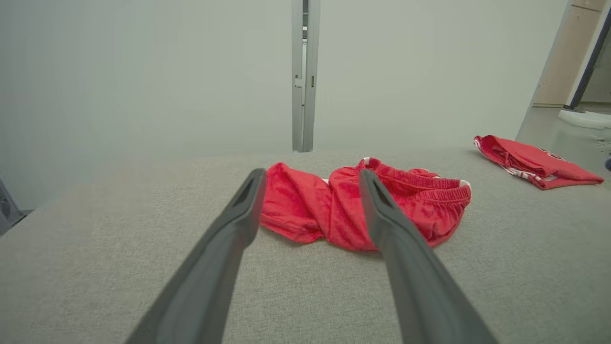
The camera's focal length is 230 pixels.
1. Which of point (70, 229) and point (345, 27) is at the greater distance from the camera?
point (345, 27)
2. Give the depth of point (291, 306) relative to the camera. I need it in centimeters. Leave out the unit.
22
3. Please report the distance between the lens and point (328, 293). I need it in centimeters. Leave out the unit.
23
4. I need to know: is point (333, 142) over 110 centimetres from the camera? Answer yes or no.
No.
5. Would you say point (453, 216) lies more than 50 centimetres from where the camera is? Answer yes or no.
No.
